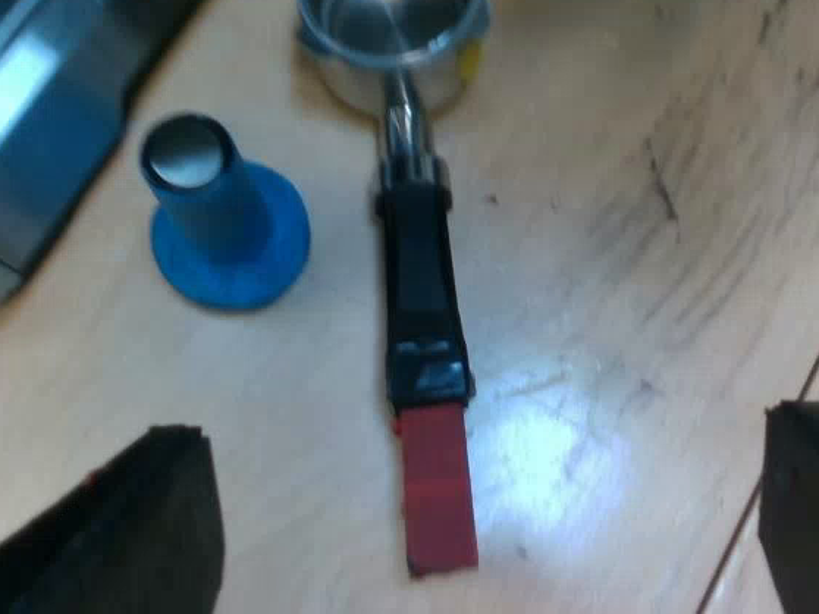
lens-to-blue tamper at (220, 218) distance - 25.0 centimetres
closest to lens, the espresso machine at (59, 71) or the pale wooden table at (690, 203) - the espresso machine
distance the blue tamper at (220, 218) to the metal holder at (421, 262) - 6.3 centimetres
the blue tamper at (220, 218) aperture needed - 4.8 centimetres
